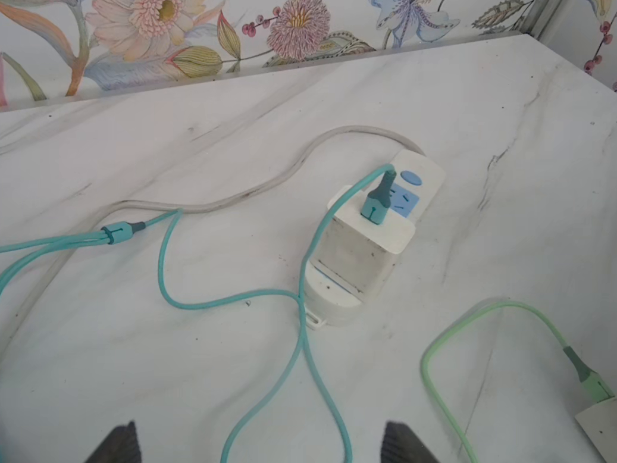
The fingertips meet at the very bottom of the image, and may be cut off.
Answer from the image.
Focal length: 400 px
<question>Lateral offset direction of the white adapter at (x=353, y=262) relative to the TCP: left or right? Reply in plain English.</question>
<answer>The side of the gripper that the white adapter at (x=353, y=262) is on is the right.</answer>
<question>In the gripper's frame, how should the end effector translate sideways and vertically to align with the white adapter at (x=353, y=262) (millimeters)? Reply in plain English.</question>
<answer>Aligning the claw with the white adapter at (x=353, y=262) in gripper coordinates takes 60 millimeters to the right and 53 millimeters down.</answer>
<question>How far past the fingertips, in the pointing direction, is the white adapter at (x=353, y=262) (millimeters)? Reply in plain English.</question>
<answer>Only counting the approach direction, the white adapter at (x=353, y=262) is forward of the fingertip plane by 162 millimeters.</answer>
